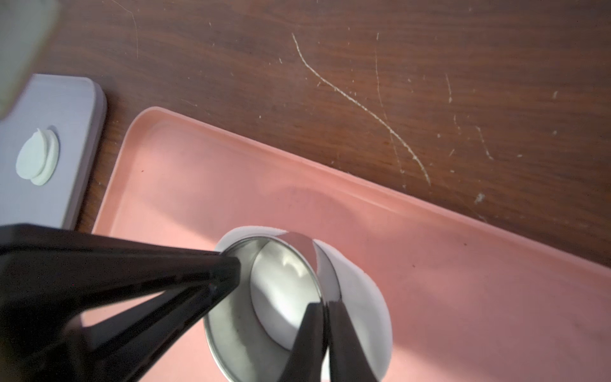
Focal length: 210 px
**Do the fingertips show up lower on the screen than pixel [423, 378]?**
No

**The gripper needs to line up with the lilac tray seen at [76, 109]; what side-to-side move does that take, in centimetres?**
Left: 27.6 centimetres

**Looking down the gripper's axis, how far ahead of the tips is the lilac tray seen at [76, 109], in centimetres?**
19.5 centimetres

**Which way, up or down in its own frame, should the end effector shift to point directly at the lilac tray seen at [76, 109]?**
Up

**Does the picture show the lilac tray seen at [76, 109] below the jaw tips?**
No

